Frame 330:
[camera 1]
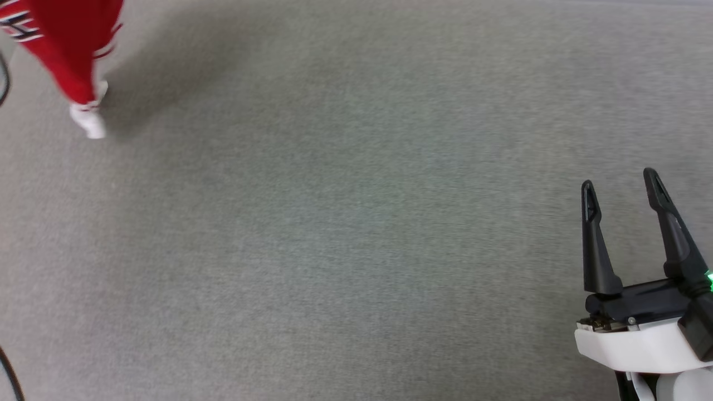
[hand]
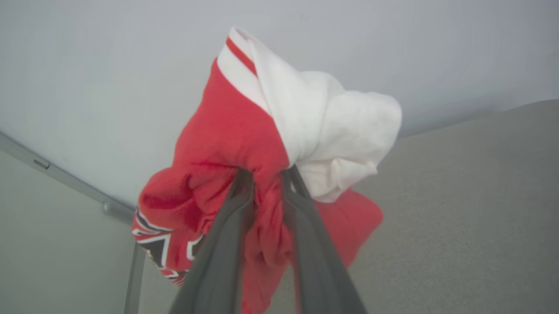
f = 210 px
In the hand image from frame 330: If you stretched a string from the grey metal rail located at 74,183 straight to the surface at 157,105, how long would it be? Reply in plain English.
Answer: The distance is about 34.4 cm.
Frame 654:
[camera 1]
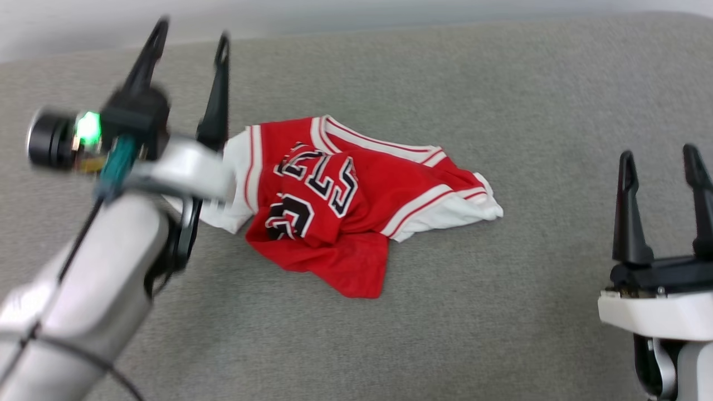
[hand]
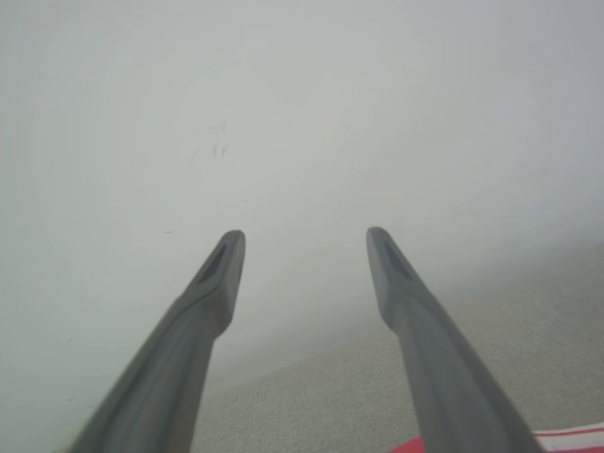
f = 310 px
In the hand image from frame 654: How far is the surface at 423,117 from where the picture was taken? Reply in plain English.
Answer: I'd say 44.9 cm.
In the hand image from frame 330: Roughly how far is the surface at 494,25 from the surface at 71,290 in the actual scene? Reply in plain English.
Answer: 111.1 cm or so.
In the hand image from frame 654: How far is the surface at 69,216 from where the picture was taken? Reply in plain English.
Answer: Estimated at 44.7 cm.
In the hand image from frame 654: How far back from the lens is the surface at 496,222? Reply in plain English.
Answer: Close to 51.9 cm.
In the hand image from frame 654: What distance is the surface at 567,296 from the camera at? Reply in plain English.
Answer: I'd estimate 35.0 cm.
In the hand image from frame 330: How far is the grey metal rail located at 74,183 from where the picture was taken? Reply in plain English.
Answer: I'd say 54.4 cm.
